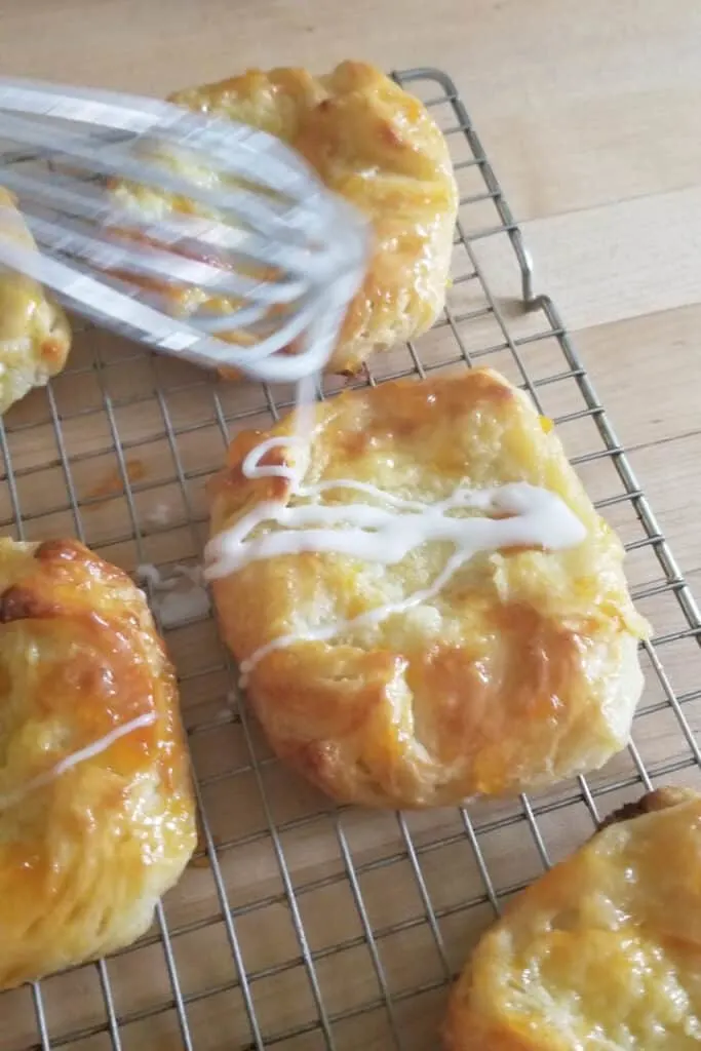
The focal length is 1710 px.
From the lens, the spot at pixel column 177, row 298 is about 0.439 metres away.
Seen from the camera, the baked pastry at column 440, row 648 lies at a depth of 0.387 metres.
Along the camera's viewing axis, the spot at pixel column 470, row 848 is 0.397 metres out.
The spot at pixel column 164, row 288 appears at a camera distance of 0.440 metres.
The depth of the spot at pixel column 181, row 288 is 0.440 metres.
